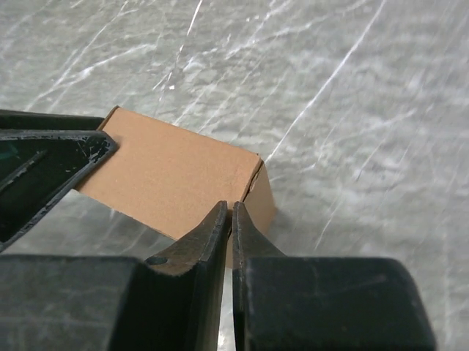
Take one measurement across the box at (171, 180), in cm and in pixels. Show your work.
True size ≈ 13.3 cm
Opposite edges: (108, 160), (274, 215)
Apparent size = √((274 - 108)² + (215 - 160)²) = 175 px
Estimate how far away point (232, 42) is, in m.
0.328
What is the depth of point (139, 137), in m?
0.184
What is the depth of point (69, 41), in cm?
37.8
